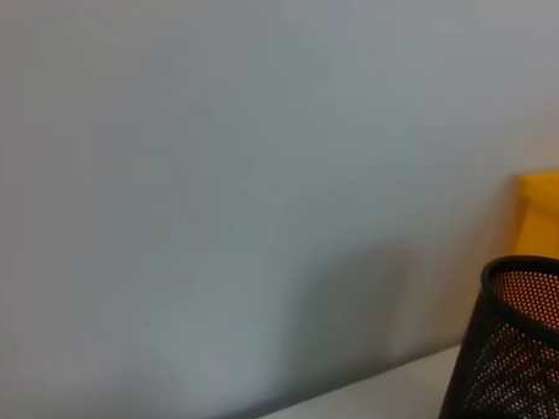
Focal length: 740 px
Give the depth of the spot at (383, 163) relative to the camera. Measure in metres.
0.382 m.
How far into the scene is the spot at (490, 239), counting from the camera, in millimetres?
475 mm.
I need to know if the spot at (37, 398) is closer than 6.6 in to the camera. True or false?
False.
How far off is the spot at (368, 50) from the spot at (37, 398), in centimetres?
21.1 cm.
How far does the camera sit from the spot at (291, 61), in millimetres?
318 mm.
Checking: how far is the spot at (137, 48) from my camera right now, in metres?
0.272 m.
